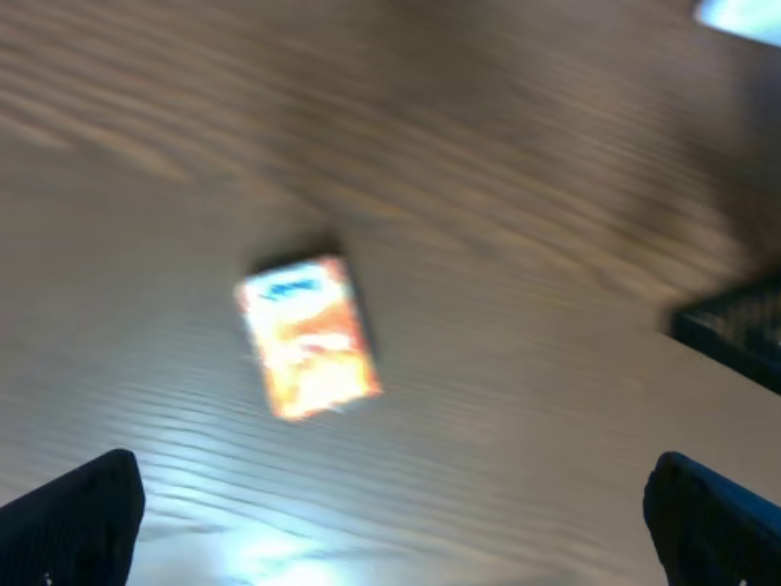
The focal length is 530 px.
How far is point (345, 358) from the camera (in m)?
0.269
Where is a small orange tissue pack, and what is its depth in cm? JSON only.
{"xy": [296, 300], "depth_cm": 26.7}
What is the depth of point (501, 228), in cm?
31.9
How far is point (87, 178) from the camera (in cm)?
27.7
